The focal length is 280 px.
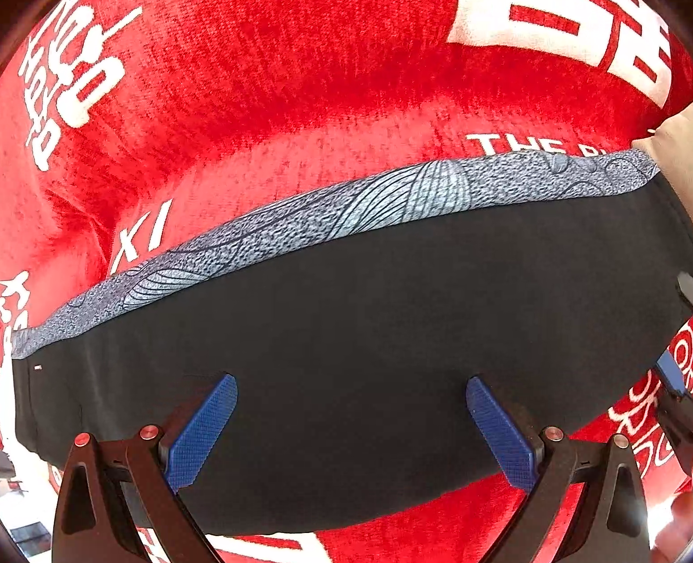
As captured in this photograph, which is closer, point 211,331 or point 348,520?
point 348,520

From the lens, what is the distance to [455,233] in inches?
5.75

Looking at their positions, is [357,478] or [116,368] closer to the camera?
[357,478]

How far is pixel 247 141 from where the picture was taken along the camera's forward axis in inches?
7.45

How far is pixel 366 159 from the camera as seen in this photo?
0.583 feet

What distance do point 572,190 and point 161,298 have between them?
0.310 metres

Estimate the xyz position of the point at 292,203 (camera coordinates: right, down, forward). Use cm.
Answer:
(-3.3, -4.8, 16.4)

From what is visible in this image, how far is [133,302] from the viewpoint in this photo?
0.174 metres

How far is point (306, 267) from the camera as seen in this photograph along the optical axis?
0.509ft

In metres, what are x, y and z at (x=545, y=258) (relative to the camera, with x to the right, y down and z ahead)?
(0.117, -0.015, 0.132)

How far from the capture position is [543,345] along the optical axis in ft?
0.383

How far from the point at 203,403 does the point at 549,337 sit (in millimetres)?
165

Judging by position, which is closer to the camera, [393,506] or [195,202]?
[393,506]

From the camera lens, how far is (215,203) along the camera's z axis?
7.23 inches

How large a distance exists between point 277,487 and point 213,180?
8.42 inches

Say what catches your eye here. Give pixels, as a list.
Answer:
- grey patterned band (368, 206)

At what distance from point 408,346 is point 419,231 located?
6.4 cm

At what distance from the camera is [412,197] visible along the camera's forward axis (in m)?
0.152
